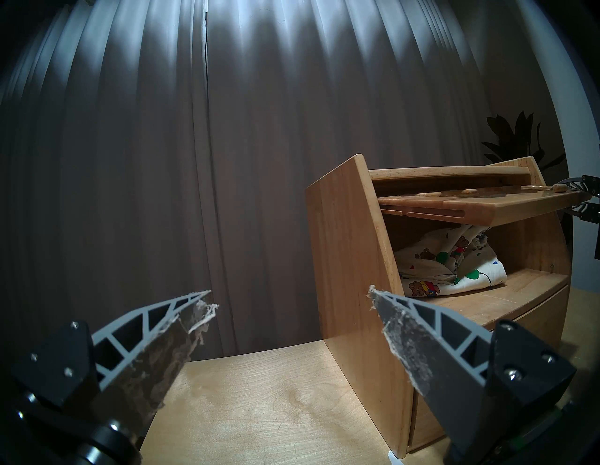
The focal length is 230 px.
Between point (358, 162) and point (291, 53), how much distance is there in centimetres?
122.7

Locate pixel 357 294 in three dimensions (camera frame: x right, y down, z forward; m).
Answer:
(0.087, 0.089, 0.320)

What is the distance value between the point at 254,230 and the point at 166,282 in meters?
0.47

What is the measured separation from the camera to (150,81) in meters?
0.95

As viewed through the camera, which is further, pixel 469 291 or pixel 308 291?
pixel 308 291

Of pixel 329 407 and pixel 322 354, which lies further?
pixel 322 354

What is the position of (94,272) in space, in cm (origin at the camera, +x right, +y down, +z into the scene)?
(-94.4, 19.2, 92.6)

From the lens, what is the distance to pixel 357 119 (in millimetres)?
1173

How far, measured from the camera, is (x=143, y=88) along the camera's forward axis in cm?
94.7

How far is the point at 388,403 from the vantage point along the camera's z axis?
256 mm

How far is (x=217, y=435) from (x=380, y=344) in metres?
0.29

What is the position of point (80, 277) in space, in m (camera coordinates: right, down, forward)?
(-1.030, 0.218, 0.910)

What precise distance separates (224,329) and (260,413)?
0.77 m

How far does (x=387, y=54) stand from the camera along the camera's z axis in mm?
1200

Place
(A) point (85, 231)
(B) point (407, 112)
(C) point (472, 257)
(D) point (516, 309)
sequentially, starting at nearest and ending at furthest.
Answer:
(D) point (516, 309) < (C) point (472, 257) < (A) point (85, 231) < (B) point (407, 112)

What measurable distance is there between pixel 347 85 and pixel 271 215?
2.714 feet

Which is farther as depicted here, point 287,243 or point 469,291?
point 287,243

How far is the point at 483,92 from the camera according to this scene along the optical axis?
1350 millimetres

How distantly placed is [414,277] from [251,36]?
139.1cm

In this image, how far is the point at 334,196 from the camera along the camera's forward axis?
1.189 feet

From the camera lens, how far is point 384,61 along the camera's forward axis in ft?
3.93

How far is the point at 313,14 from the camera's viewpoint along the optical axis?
3.751 feet

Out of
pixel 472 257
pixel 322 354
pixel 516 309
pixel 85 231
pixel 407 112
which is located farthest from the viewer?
pixel 407 112
